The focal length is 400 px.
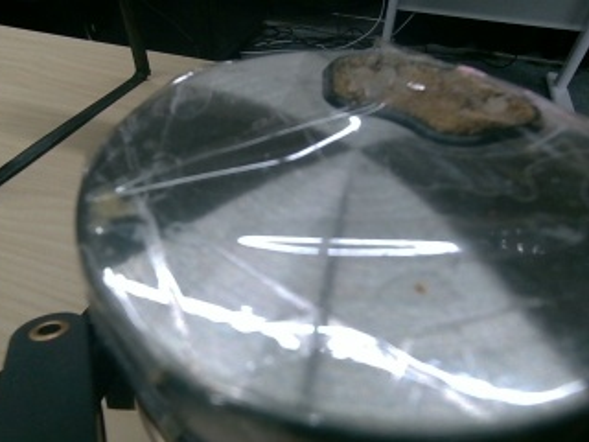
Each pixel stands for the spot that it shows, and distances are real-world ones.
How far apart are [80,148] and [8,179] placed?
0.051 m

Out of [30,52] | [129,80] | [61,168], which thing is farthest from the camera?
[30,52]

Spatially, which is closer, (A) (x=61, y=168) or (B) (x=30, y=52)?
(A) (x=61, y=168)

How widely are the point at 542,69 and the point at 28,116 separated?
2.364 m

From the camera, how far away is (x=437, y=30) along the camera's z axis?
2070mm

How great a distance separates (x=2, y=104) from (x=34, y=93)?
0.090 ft

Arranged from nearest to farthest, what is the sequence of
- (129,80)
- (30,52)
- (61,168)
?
1. (61,168)
2. (129,80)
3. (30,52)

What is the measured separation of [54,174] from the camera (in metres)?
0.261

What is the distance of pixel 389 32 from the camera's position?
1.859 metres

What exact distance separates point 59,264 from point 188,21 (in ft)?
6.157

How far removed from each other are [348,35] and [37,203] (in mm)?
2443

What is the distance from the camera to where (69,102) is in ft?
1.097

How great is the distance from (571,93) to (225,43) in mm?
1661

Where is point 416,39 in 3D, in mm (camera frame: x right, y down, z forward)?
(635, -945, 2114)

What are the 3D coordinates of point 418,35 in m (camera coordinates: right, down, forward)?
(0.640, -0.958, 2.099)

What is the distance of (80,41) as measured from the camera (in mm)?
431

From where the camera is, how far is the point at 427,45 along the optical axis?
2123 millimetres

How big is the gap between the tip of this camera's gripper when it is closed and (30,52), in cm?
44.7

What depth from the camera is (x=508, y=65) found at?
2074 mm

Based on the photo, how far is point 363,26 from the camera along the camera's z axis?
7.862ft

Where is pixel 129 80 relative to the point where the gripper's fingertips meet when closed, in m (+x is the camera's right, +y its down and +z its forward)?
(-0.156, -0.140, 0.251)

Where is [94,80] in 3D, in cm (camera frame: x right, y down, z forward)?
(-18.8, -13.3, 36.5)

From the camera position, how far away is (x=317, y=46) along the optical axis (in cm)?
225.8

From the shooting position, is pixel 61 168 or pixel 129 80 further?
pixel 129 80
